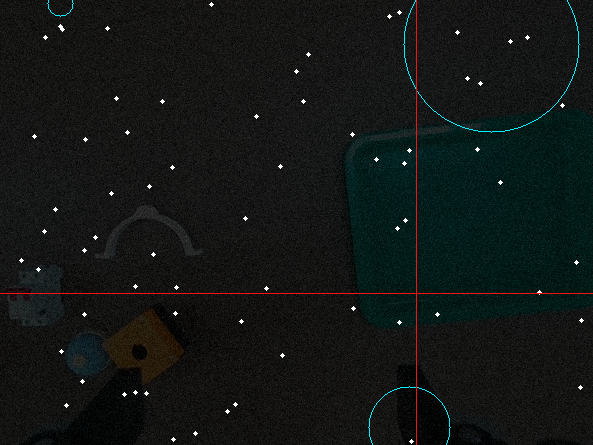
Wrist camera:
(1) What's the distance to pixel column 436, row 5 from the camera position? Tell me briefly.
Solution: Somewhere near 57.0 cm.
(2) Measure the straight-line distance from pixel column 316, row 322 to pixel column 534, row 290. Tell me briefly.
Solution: Approximately 30.5 cm.
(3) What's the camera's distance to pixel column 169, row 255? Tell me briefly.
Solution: Close to 62.0 cm.
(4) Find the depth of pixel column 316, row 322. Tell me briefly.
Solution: Roughly 61.9 cm from the viewpoint.
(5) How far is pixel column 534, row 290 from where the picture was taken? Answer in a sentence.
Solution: It's roughly 59.2 cm from the lens.
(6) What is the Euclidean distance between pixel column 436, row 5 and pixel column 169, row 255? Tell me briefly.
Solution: About 50.3 cm, straight-line.
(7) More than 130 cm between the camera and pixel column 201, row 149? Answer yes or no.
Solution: no
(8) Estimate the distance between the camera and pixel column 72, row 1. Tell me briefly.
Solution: About 59.3 cm.
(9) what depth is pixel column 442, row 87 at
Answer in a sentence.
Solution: Its depth is about 58.0 cm.
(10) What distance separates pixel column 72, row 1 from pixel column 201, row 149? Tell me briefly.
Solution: About 27.3 cm, straight-line.
